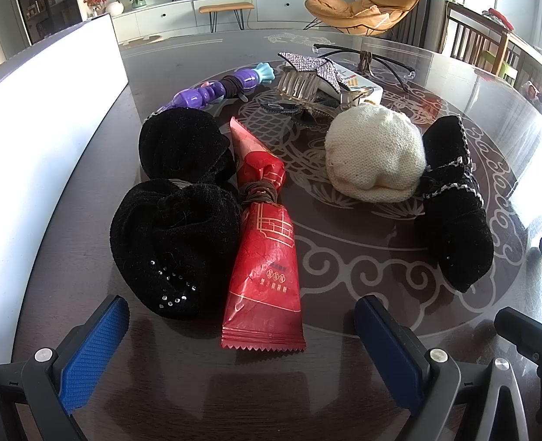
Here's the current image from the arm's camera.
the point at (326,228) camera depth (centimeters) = 14.3
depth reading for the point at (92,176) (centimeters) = 16.4
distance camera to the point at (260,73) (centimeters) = 22.3
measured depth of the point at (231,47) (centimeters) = 33.4
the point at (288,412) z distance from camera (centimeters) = 8.8
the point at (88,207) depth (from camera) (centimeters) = 14.7
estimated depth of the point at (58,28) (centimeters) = 164.0
